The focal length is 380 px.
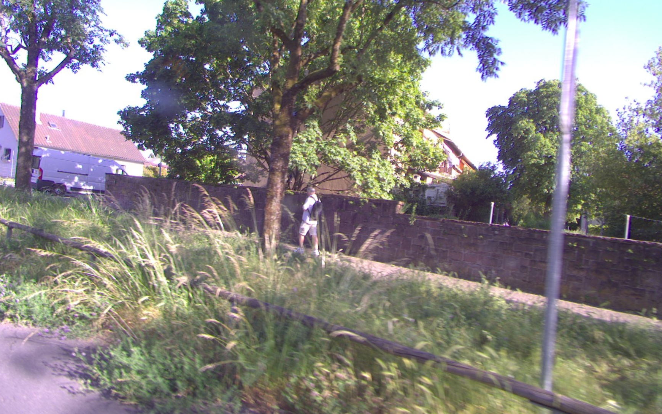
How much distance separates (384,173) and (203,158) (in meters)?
9.61

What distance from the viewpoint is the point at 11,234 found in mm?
6059

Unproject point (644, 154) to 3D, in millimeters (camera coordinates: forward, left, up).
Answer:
(16290, -13577, 2177)

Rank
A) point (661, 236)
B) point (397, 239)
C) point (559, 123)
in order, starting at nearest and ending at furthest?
point (559, 123), point (397, 239), point (661, 236)

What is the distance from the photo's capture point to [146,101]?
15.5 m

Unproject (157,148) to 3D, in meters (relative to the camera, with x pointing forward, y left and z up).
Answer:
(14.15, 6.53, 2.13)

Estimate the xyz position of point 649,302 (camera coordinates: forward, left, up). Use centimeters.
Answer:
(695, -591, -170)

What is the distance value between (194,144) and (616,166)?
1885 centimetres

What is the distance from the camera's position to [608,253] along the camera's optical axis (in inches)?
287

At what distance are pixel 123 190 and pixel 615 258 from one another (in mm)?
16809

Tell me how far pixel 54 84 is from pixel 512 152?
51213 millimetres

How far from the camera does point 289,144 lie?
20.8 feet

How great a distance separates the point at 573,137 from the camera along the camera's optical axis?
254cm

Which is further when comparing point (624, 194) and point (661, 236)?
point (624, 194)

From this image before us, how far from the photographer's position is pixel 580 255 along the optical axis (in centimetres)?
750

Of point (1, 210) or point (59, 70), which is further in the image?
point (59, 70)

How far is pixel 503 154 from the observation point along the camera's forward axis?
1844 inches

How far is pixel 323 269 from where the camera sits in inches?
203

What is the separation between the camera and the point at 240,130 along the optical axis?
11.5 meters

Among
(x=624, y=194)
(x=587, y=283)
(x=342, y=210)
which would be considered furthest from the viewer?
(x=624, y=194)

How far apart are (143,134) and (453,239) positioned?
10082 millimetres

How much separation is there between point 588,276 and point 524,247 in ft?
4.03
